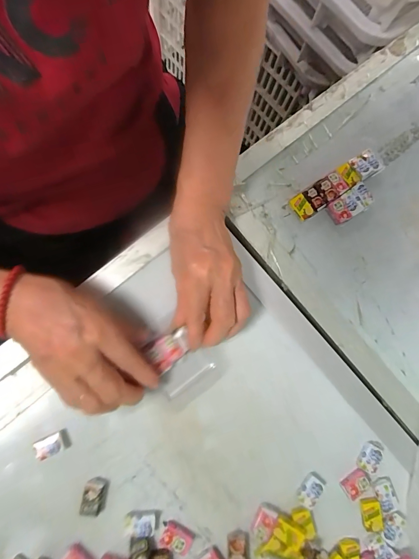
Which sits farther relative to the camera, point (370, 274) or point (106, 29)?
point (370, 274)

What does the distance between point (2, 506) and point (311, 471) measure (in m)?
0.279

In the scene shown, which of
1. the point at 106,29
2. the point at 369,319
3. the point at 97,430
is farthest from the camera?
the point at 369,319

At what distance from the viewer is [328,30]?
52.8cm

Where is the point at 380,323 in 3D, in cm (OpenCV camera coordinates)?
(18.0, 4.7, 34.8)

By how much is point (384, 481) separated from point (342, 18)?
60.4cm

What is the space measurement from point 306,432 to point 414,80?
1.410 ft

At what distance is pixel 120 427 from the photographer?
1.002 feet

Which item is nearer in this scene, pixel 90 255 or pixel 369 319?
pixel 369 319

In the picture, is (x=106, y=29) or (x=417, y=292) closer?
(x=106, y=29)

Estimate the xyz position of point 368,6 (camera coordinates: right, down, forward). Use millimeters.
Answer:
(221, -380, 461)

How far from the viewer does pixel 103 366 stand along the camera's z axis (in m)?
0.260

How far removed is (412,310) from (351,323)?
71mm

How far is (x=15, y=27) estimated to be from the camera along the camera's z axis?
0.562 feet

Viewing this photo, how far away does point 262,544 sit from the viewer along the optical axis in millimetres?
296

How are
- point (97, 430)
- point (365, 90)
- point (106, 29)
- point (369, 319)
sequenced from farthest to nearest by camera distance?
1. point (365, 90)
2. point (369, 319)
3. point (97, 430)
4. point (106, 29)

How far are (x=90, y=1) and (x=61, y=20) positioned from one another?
20mm

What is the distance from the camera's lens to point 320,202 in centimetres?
35.4

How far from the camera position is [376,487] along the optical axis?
314mm

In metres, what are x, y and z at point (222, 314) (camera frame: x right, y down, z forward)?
(0.011, 0.030, 0.281)

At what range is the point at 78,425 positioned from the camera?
305 mm

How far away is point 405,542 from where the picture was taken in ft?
1.014

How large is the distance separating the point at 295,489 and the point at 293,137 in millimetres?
359
